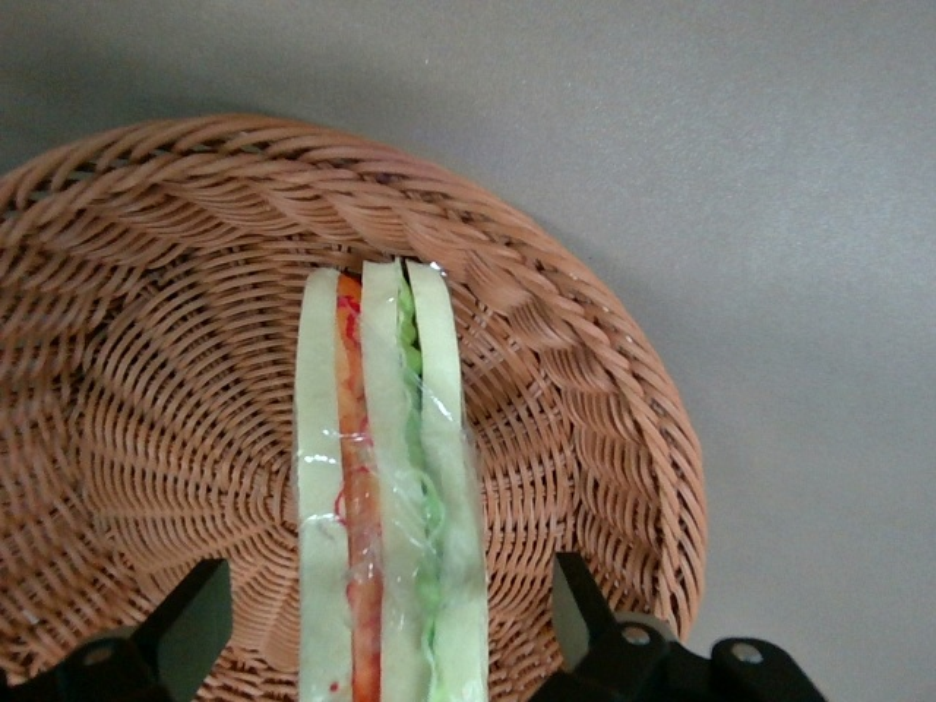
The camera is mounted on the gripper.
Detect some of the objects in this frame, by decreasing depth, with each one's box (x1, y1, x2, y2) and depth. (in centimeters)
1. brown wicker basket: [0, 116, 706, 701]; 21.1 cm
2. wrapped sandwich: [295, 260, 487, 702]; 13.8 cm

